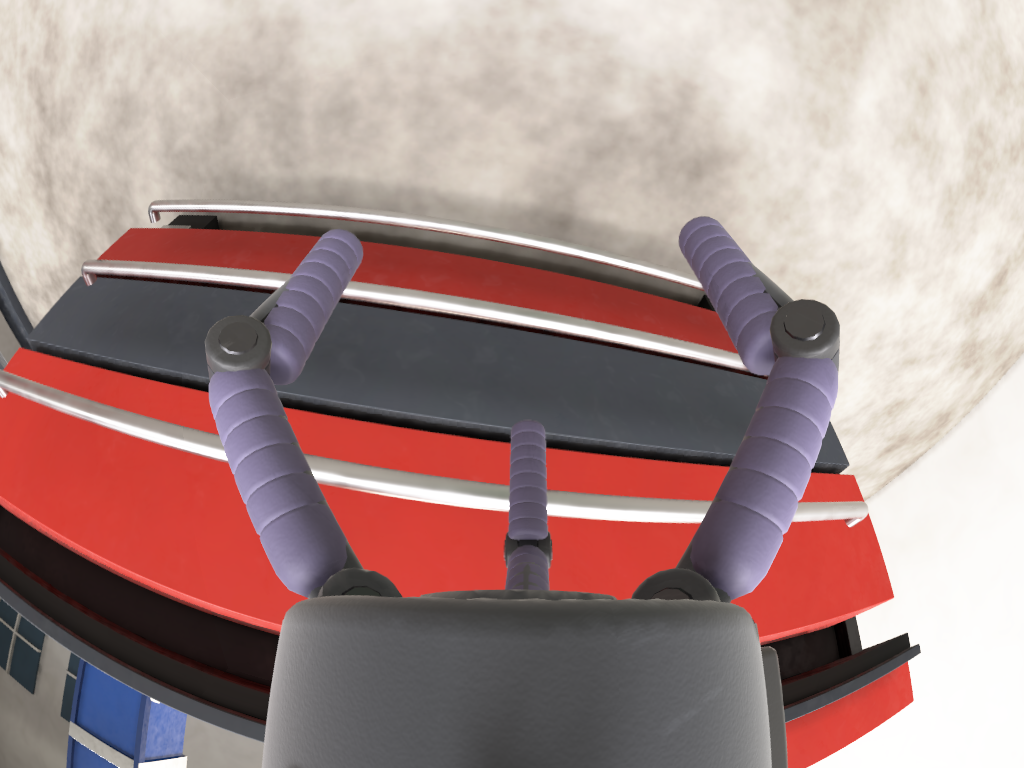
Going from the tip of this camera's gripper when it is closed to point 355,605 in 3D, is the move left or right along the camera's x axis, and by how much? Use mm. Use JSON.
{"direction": "left", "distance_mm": 20}

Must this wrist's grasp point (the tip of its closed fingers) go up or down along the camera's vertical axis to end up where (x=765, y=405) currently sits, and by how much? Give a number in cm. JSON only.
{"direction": "down", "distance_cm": 2.5}

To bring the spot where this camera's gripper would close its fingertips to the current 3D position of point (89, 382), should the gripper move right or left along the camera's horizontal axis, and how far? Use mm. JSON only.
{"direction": "left", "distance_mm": 595}

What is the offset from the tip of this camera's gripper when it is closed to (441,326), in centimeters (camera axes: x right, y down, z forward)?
(-10.3, -6.0, 45.6)

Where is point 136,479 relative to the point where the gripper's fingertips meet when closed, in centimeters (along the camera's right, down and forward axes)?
(-42.1, 12.8, 19.9)

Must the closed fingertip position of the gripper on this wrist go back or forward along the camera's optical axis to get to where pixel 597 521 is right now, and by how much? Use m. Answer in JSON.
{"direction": "forward", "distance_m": 0.304}

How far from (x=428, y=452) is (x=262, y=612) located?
0.243 m

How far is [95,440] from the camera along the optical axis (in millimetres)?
333

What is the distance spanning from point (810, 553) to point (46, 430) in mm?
1060

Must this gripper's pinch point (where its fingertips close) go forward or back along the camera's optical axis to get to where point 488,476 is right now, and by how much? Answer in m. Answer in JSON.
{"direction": "forward", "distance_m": 0.316}

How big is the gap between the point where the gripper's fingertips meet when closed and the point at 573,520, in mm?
349

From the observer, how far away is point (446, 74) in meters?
0.647

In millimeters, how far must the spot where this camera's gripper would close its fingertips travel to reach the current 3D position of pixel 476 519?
323

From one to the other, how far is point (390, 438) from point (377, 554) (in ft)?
0.439

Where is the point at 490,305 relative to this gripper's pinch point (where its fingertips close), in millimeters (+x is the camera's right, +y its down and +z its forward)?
(-28, -67, 339)

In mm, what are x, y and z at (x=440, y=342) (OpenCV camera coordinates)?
(-97, -56, 563)

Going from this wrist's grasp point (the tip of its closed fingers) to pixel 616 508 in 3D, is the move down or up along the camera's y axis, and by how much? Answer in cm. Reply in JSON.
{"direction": "down", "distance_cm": 12.4}

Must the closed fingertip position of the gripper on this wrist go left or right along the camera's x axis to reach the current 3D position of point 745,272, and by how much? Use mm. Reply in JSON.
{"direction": "right", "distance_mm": 47}

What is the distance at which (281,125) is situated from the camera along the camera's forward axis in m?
0.694

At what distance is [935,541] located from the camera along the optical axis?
1477 millimetres
